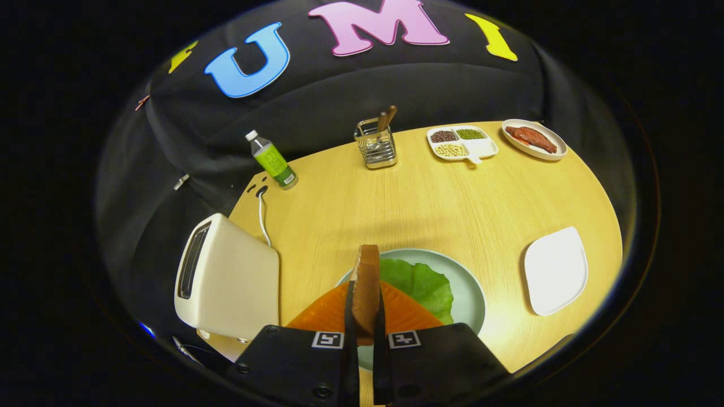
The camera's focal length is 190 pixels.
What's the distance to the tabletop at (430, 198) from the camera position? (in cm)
33.0 cm.
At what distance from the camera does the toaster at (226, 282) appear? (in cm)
17.5 cm.
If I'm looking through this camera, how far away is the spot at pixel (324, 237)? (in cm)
34.8 cm.
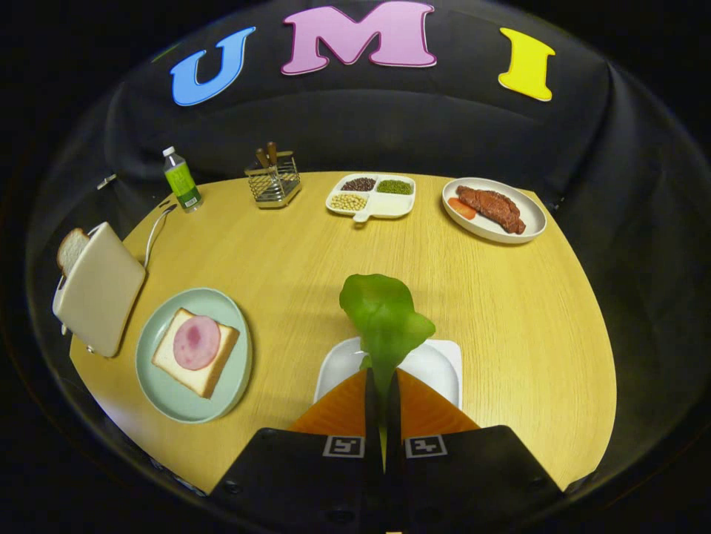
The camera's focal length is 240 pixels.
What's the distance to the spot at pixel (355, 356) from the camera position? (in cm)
23.8 cm.
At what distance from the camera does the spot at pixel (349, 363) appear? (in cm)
23.3 cm.
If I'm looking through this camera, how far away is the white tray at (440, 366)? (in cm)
21.1 cm.
